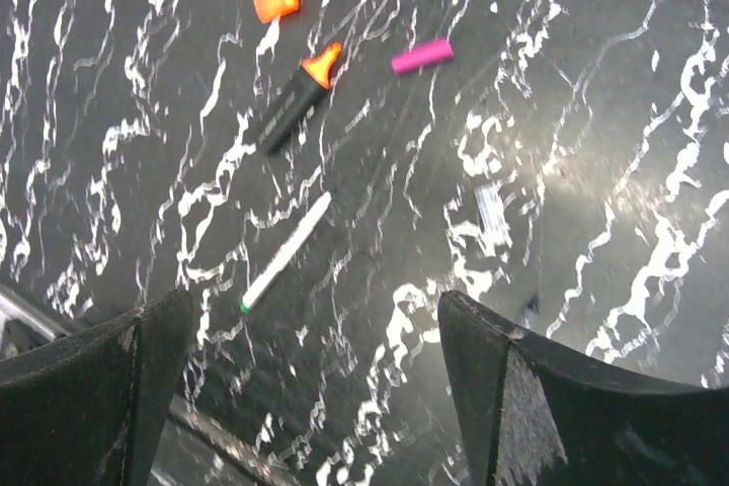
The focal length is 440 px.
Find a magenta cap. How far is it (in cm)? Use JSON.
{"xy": [431, 53], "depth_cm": 29.7}
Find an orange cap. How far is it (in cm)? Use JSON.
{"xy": [318, 65], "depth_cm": 32.4}
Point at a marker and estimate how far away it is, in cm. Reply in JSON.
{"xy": [309, 220], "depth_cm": 35.2}
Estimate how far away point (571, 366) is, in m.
0.080
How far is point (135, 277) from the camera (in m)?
0.437
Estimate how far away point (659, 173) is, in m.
0.267
